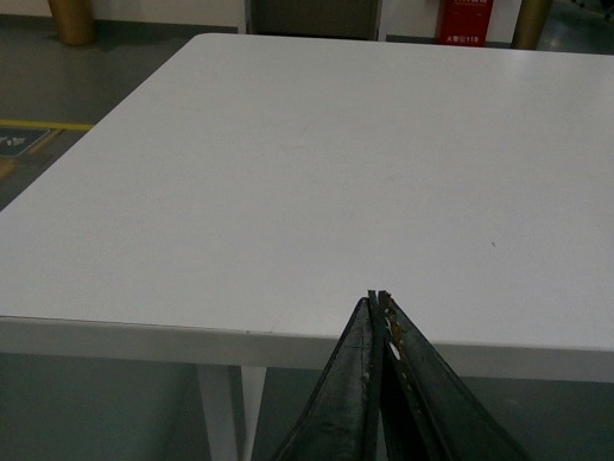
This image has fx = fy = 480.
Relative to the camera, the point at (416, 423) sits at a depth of 69 mm.
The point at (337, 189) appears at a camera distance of 357 mm.
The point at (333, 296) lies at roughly 259 mm from the camera.
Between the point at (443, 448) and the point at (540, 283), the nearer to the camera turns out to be the point at (443, 448).
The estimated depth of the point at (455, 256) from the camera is 291 mm.
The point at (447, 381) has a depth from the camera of 73 mm.
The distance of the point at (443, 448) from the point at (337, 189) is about 301 mm.
